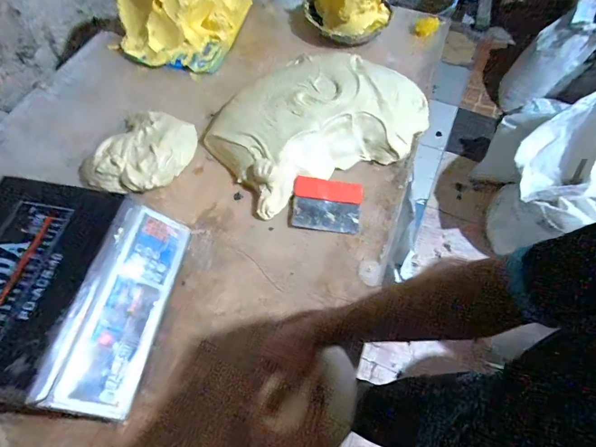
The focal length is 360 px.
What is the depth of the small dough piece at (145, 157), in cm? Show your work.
Opposite edges: (105, 191), (180, 119)
Real size ≈ 22.0 cm
Size in the image = √((180 - 105)² + (191 - 119)²) = 104 px
Distance = focal length · real size / size in the image = 360 · 22.0 / 104 = 76.2 cm
